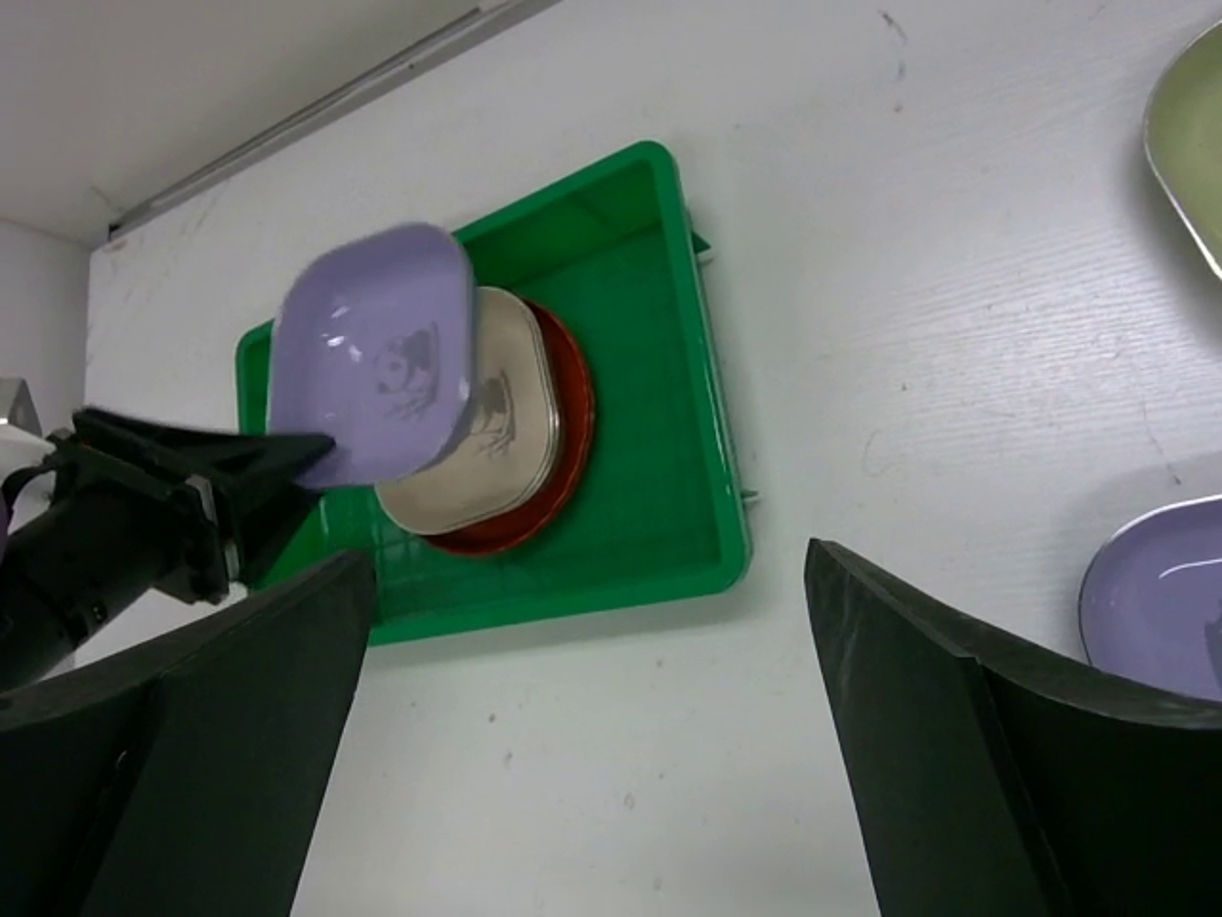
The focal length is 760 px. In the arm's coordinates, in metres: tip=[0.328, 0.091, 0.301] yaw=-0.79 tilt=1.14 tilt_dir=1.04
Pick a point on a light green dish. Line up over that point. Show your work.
Light green dish: pixel (1186, 104)
Spot straight below the gripper: (874, 591)
Error right in the image ≈ 0.157 m
Error up in the image ≈ 0.211 m
Image right, in the arm's axes = (cos(yaw), sin(yaw)) = (cos(-0.79), sin(-0.79)) = (0.704, -0.710)
Image up, in the arm's axes = (-sin(yaw), cos(yaw)) = (0.710, 0.704)
Move = error right × image right + error up × image up = 0.157 × (0.704, -0.710) + 0.211 × (0.710, 0.704) = (0.260, 0.037) m
Target = tip + move = (0.328, 0.091) + (0.260, 0.037) = (0.588, 0.128) m
Distance to move = √(0.260² + 0.037²) = 0.263 m
Lined up already (within 0.02 m)? 0.263 ≥ 0.02, so no
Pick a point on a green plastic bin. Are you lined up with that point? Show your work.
Green plastic bin: pixel (600, 247)
Spot straight below the gripper: (874, 591)
Error right in the image ≈ -0.148 m
Error up in the image ≈ 0.221 m
Image right, in the arm's axes = (cos(yaw), sin(yaw)) = (cos(-0.79), sin(-0.79)) = (0.704, -0.710)
Image up, in the arm's axes = (-sin(yaw), cos(yaw)) = (0.710, 0.704)
Move = error right × image right + error up × image up = -0.148 × (0.704, -0.710) + 0.221 × (0.710, 0.704) = (0.053, 0.261) m
Target = tip + move = (0.328, 0.091) + (0.053, 0.261) = (0.381, 0.352) m
Distance to move = √(0.053² + 0.261²) = 0.266 m
Lined up (within 0.02 m)? 0.266 ≥ 0.02, so no
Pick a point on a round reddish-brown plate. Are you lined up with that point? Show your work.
Round reddish-brown plate: pixel (503, 533)
Spot straight below the gripper: (874, 591)
Error right in the image ≈ -0.214 m
Error up in the image ≈ 0.041 m
Image right, in the arm's axes = (cos(yaw), sin(yaw)) = (cos(-0.79), sin(-0.79)) = (0.704, -0.710)
Image up, in the arm's axes = (-sin(yaw), cos(yaw)) = (0.710, 0.704)
Move = error right × image right + error up × image up = -0.214 × (0.704, -0.710) + 0.041 × (0.710, 0.704) = (-0.122, 0.181) m
Target = tip + move = (0.328, 0.091) + (-0.122, 0.181) = (0.206, 0.272) m
Distance to move = √((-0.122)² + 0.181²) = 0.218 m
Lined up (within 0.02 m)? 0.218 ≥ 0.02, so no
